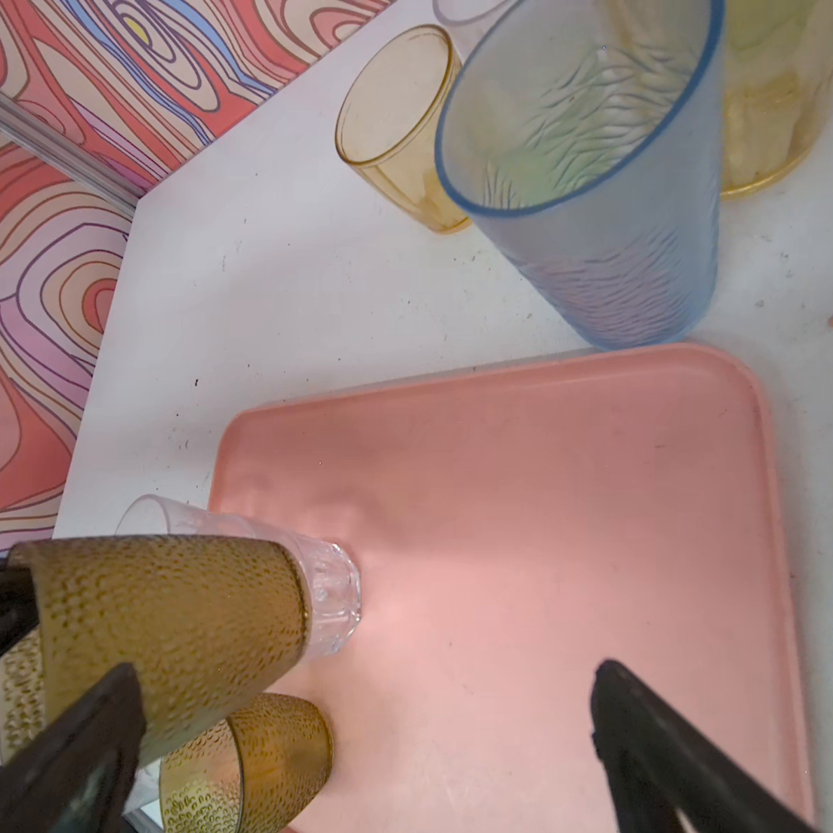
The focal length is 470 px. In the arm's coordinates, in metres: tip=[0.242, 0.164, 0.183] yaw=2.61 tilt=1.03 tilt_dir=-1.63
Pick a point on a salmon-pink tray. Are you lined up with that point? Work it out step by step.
Salmon-pink tray: pixel (547, 506)
Where the gripper would land if it went straight down: (587, 662)
Offset right in the image: about -0.008 m
Offset up in the image: about 0.069 m
Image right, in the arm's axes = (cos(yaw), sin(yaw)) = (cos(2.61), sin(2.61)) = (-0.862, 0.507)
Image up, in the arm's axes = (-sin(yaw), cos(yaw)) = (-0.507, -0.862)
Move = offset right * image right + offset up * image up = -0.008 * (-0.862, 0.507) + 0.069 * (-0.507, -0.862) = (-0.028, -0.064) m
Target = tip + move = (0.242, 0.164) + (-0.028, -0.064) = (0.214, 0.100) m
Length of the move = sqrt((-0.028)^2 + (-0.064)^2) = 0.070 m
Lined up (within 0.02 m)? 0.070 >= 0.02, so no
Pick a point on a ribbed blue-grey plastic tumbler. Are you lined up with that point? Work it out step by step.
Ribbed blue-grey plastic tumbler: pixel (612, 65)
Where the gripper would land if it went straight down: (587, 662)
Offset right in the image: about 0.068 m
Offset up in the image: about 0.186 m
Image right, in the arm's axes = (cos(yaw), sin(yaw)) = (cos(2.61), sin(2.61)) = (-0.862, 0.507)
Image up, in the arm's axes = (-sin(yaw), cos(yaw)) = (-0.507, -0.862)
Move = offset right * image right + offset up * image up = 0.068 * (-0.862, 0.507) + 0.186 * (-0.507, -0.862) = (-0.153, -0.126) m
Target = tip + move = (0.242, 0.164) + (-0.153, -0.126) = (0.089, 0.038) m
Length of the move = sqrt((-0.153)^2 + (-0.126)^2) = 0.198 m
Lined up (within 0.02 m)? 0.198 >= 0.02, so no
